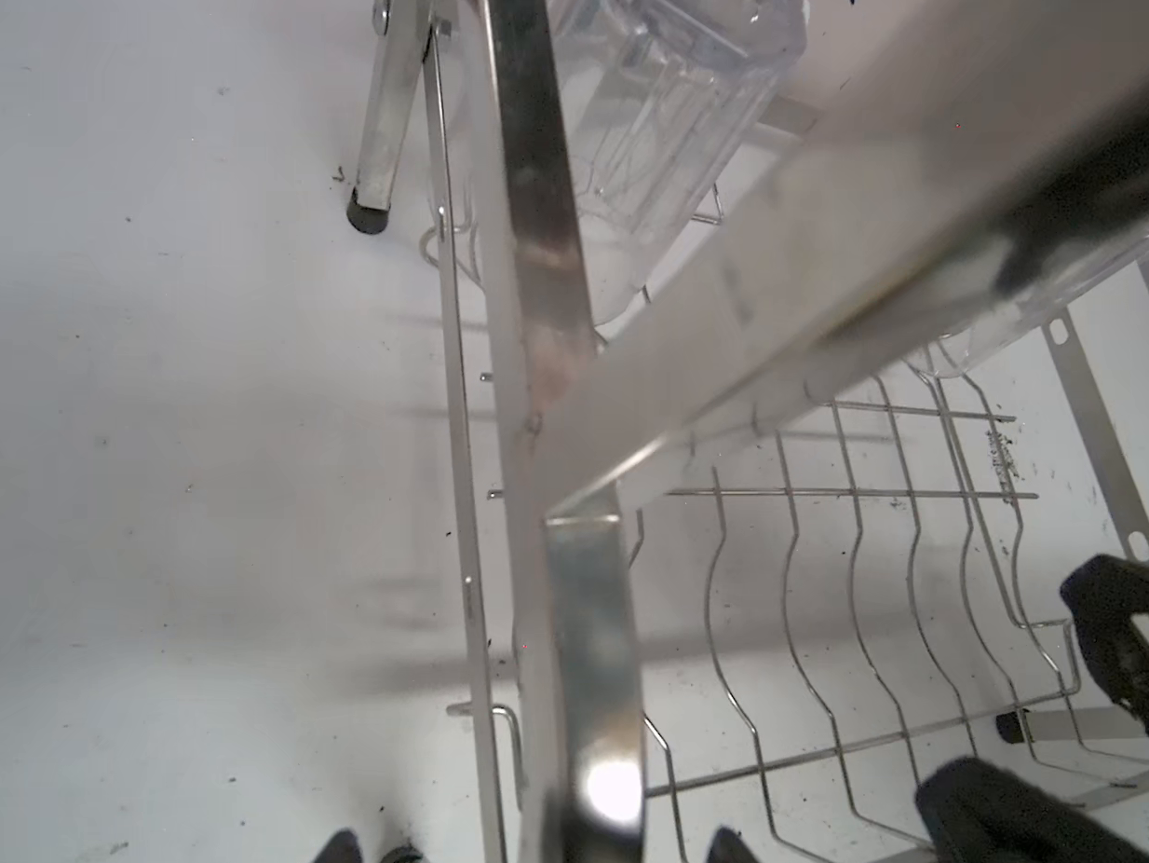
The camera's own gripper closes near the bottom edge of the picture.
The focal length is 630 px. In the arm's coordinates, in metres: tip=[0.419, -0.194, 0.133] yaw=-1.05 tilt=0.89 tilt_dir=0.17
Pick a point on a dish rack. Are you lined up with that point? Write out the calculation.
Dish rack: at (581, 725)
Where the gripper would land if lowered straight down: (525, 861)
Gap right in the picture ≈ -0.006 m, after correcting for the viewing angle (in raw pixels, the point is right of the landing spot)
Gap up in the picture ≈ 0.016 m
Picture right, in the arm's axes = (cos(yaw), sin(yaw)) = (cos(-1.05), sin(-1.05)) = (0.498, -0.867)
Picture up, in the arm's axes = (-sin(yaw), cos(yaw)) = (0.867, 0.498)
Move = gap right · picture right + gap up · picture up = -0.006 · (0.498, -0.867) + 0.016 · (0.867, 0.498) = (0.011, 0.013) m
New position = tip + move = (0.419, -0.194) + (0.011, 0.013) = (0.430, -0.181) m
Length of the move = √(0.011² + 0.013²) = 0.017 m
Lined up (within 0.02 m)? 0.017 < 0.02, so yes
